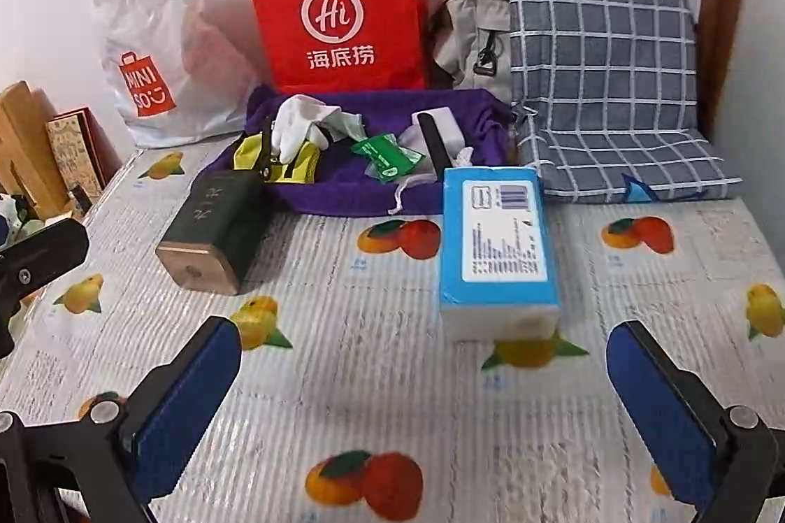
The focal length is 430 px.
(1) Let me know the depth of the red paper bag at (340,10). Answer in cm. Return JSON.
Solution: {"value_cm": 52.6}
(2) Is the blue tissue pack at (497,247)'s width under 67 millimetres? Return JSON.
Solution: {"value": false}
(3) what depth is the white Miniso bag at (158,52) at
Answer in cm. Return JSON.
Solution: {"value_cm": 47.2}
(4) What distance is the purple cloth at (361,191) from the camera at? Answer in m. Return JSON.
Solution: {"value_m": 0.440}
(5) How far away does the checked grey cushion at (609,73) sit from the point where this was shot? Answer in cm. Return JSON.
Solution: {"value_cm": 50.3}
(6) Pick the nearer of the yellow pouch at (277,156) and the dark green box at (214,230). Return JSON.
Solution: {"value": "dark green box"}
